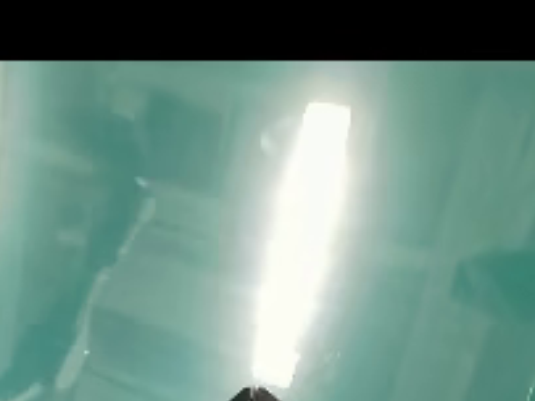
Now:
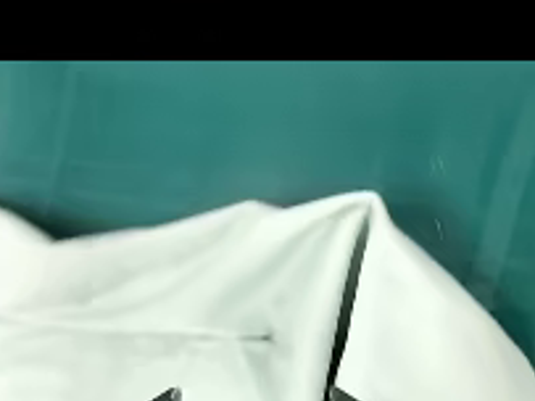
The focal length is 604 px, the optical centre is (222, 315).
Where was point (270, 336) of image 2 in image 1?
out of view
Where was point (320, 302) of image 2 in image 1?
out of view
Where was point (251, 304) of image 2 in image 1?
out of view
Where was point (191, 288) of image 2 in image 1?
out of view
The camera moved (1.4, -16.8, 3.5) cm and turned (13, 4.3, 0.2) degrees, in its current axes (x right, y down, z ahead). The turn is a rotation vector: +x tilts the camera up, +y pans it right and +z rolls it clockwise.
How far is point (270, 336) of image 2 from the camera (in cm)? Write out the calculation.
In image 1: out of view, so can't triangulate
Depth by eye ≈ 30.8 cm
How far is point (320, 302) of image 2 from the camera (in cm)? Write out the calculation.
In image 1: out of view, so can't triangulate
Depth by eye ≈ 29.2 cm
